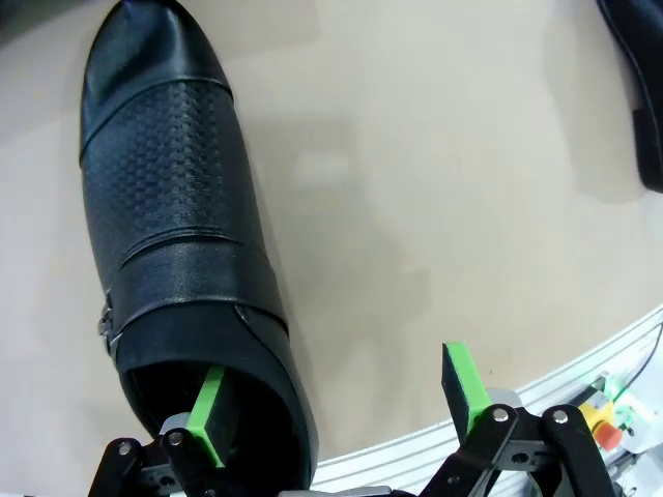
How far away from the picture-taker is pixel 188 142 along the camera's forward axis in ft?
0.465

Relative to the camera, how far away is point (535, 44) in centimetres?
20.7

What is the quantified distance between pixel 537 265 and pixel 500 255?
0.117 ft

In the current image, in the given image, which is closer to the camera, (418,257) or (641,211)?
(418,257)

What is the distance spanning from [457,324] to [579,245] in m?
0.120

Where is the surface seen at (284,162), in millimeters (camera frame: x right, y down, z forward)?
(-27, -50, 199)

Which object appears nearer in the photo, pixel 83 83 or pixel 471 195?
pixel 83 83

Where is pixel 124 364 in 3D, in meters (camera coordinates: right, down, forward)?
(-0.070, 0.037, 0.110)

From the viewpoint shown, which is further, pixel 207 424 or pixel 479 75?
pixel 479 75

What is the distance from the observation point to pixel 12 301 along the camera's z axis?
0.600ft

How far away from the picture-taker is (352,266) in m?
0.219

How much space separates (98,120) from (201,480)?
16.5 cm

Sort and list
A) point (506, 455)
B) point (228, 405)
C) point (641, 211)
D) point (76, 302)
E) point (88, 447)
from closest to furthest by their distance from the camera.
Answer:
point (506, 455) → point (228, 405) → point (76, 302) → point (88, 447) → point (641, 211)

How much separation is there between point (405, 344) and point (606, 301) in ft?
0.644

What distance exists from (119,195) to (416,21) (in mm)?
188

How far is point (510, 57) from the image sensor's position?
206 millimetres

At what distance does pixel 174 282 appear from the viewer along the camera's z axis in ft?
0.388

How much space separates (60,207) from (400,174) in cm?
20.2

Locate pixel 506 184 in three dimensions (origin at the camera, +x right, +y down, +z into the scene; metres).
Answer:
(0.112, -0.046, 0.225)

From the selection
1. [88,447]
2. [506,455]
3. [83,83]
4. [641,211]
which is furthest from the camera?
[641,211]

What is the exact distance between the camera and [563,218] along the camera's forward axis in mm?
240

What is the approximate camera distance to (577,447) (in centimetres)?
7.2

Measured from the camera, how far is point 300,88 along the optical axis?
0.191 m
